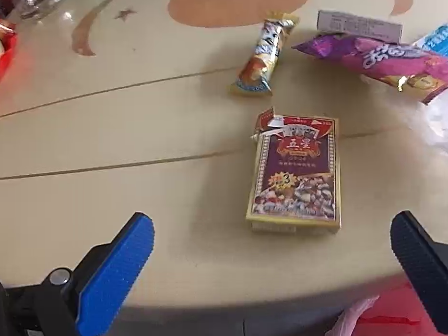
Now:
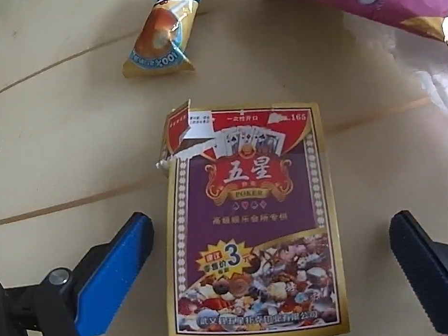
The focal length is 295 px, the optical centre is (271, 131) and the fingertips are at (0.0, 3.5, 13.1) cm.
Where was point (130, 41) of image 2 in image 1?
[233, 72]
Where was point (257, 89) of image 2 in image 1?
[307, 109]
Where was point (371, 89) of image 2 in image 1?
[373, 117]
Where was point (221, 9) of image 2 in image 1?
[290, 62]
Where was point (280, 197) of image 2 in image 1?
[313, 156]
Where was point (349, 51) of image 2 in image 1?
[363, 94]
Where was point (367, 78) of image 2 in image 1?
[371, 110]
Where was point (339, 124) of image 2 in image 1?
[351, 134]
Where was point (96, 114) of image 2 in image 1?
[208, 112]
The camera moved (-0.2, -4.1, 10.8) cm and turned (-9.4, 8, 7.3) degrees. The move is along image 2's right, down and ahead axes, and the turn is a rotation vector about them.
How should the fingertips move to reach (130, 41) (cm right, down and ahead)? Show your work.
In image 1: (233, 72)
Lens distortion: too large to triangulate
Depth by eye ~ 16.3 cm
Right of the camera ~ -8.8 cm
Down from the camera ~ -5.7 cm
From the fingertips = (right, down, depth) - fingertips = (-8.8, -5.7, 16.3) - (0.0, 3.5, 13.1) = (-8.8, -9.2, 3.2) cm
Would closing now pinch that exact spot? no
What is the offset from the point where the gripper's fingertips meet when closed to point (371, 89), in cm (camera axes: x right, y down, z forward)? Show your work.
In image 1: (373, 117)
Lens distortion: small
Corrected for the turn = (373, 117) rotated by (9.4, -8, -7.3) degrees = (325, 59)
Parallax in x = 325 - 371 = -46 px
Pixels from centre = 325 - 271 = 54 px
Depth = (focal length * move right - pixels from centre * move ahead) / parallax = (295 * (-0.2) - 54 * 10.8) / (-46) = (-59 - 583.2) / (-46) = -642.2 / (-46) = 14.0 cm
Right of the camera ~ 5.0 cm
Down from the camera ~ -2.1 cm
From the fingertips = (right, down, depth) - fingertips = (5.0, -2.1, 14.0) - (0.0, 3.5, 13.1) = (5.0, -5.6, 0.9) cm
Would closing now pinch that exact spot? no
